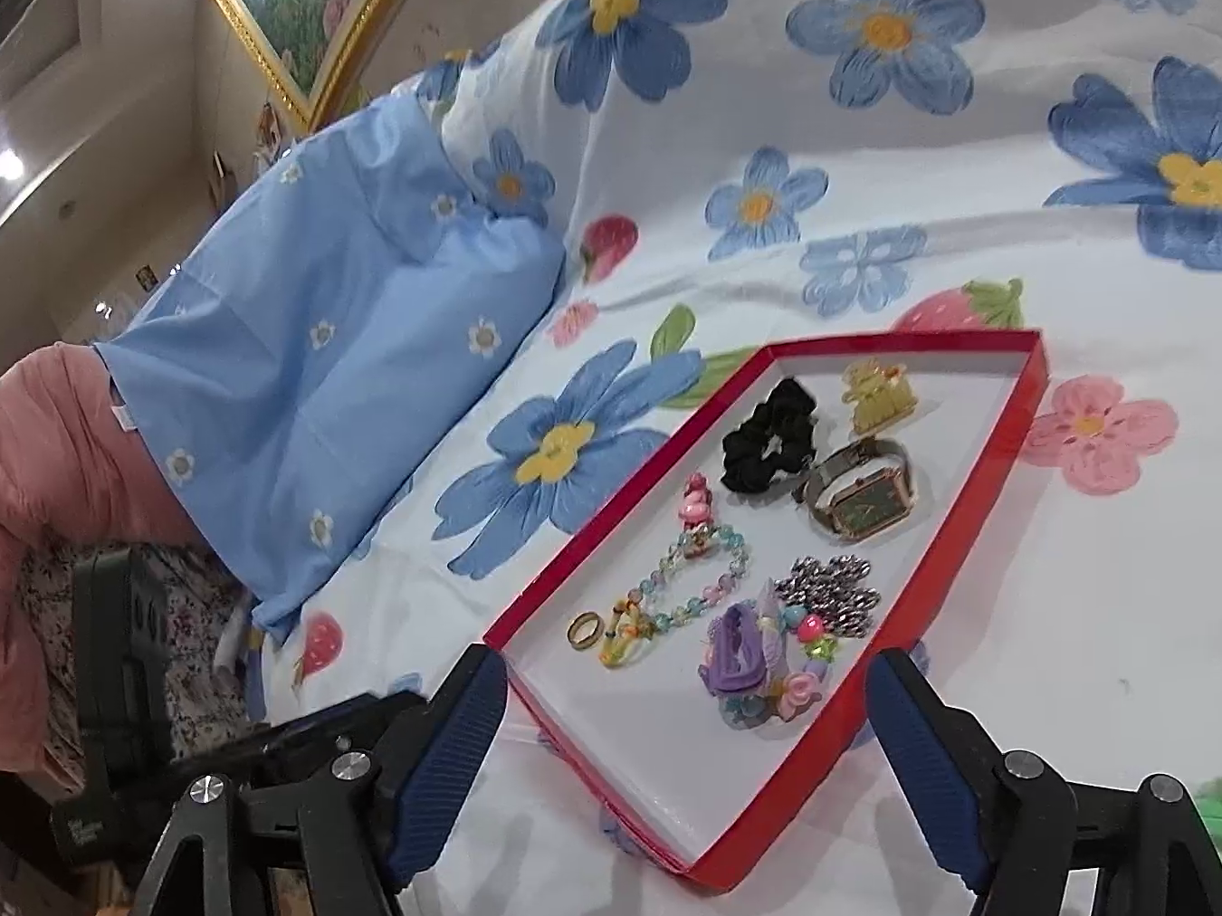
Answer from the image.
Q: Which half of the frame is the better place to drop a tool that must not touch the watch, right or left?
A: Left.
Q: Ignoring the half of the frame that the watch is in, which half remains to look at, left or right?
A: Left.
